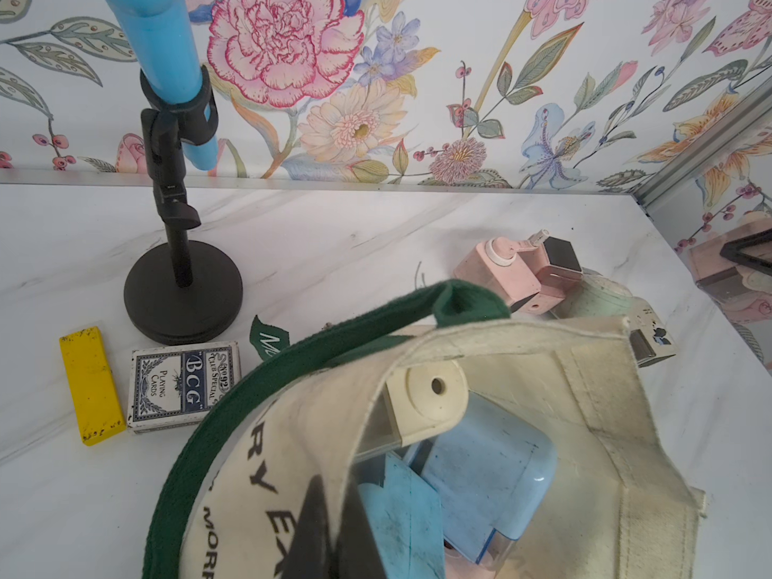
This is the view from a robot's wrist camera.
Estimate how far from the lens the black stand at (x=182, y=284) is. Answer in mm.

345 millimeters

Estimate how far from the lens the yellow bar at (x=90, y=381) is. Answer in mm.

296 millimeters

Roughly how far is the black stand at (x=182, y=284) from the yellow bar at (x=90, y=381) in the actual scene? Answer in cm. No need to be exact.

11 centimeters

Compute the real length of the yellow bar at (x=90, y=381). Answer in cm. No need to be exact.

9 centimeters

